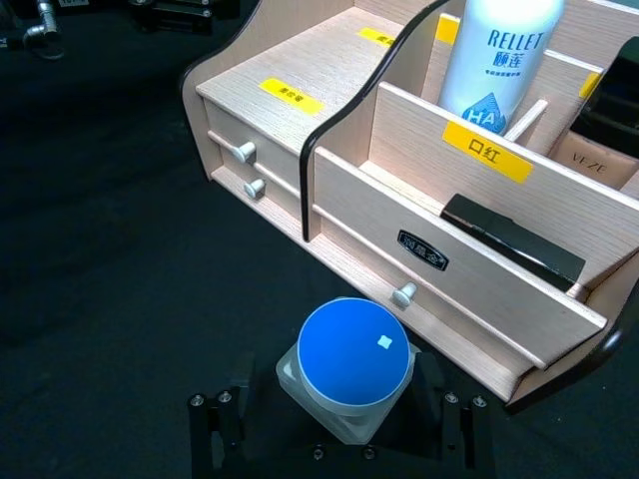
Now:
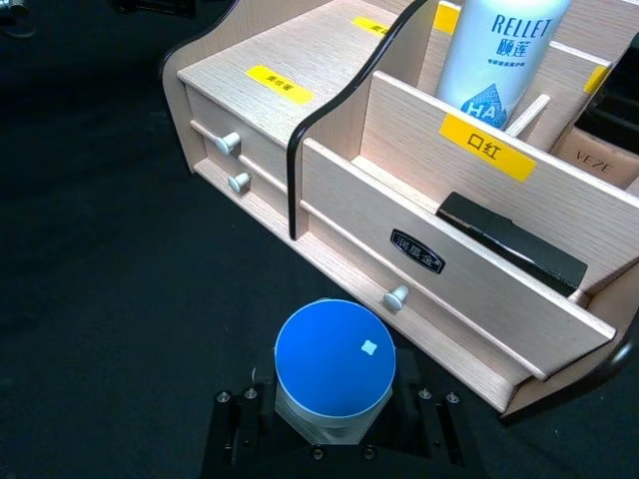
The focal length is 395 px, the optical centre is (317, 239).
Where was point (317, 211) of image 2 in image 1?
[328, 214]
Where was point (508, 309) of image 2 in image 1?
[508, 303]
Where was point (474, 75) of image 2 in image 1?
[473, 84]
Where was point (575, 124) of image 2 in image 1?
[571, 128]
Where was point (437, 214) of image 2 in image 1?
[442, 215]
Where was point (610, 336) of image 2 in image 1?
[601, 326]
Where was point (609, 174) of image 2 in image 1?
[604, 174]
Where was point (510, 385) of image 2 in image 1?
[514, 376]
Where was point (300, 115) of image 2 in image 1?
[311, 124]
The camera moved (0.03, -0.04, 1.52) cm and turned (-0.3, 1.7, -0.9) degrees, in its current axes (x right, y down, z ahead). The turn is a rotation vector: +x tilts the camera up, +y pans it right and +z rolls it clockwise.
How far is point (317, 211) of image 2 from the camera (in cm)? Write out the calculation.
Same point in image 1: (328, 214)
Lens distortion: small
With the camera's turn undone = (328, 214) rotated by (0.3, -1.7, 0.9) degrees = (317, 212)
Shift in y = 212 - 211 = 1 px, too small to triangulate
Depth by eye ≈ 23.5 cm
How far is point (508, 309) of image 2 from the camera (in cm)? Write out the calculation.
Same point in image 1: (508, 303)
Lens distortion: small
With the camera's turn undone = (508, 303) rotated by (0.3, -1.7, 0.9) degrees = (493, 303)
Shift in x = 493 - 508 = -15 px
Pixels from centre = 493 - 317 = 176 px
Depth = (focal length * move right - pixels from centre * move ahead) / shift = (395 * 0.03 - 176 * 1.52) / (-15) = (11.85 - 267.52) / (-15) = -255.67 / (-15) = 17.0 cm
